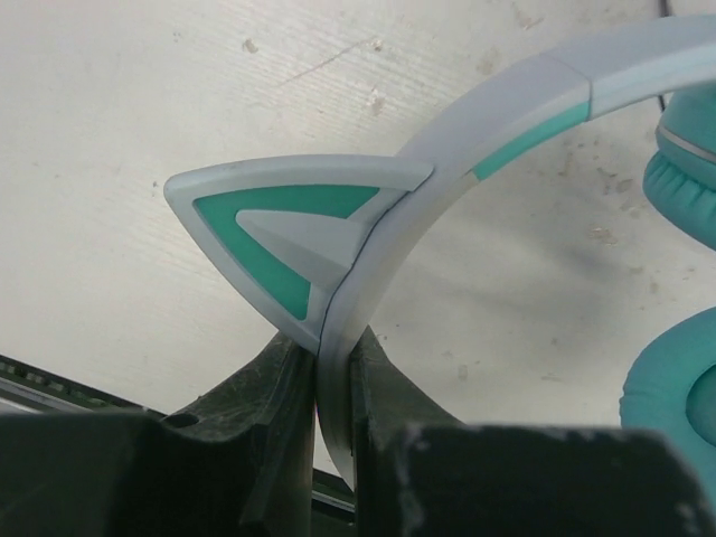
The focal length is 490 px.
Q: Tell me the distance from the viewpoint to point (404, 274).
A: ~307 millimetres
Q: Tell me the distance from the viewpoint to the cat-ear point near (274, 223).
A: ~97 millimetres
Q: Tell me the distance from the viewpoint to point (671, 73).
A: ~82 millimetres
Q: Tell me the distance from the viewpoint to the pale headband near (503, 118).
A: ~86 millimetres
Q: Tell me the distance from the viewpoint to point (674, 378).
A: ~164 millimetres
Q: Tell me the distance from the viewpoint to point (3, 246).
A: ~298 millimetres
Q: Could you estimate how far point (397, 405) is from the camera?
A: ~82 millimetres
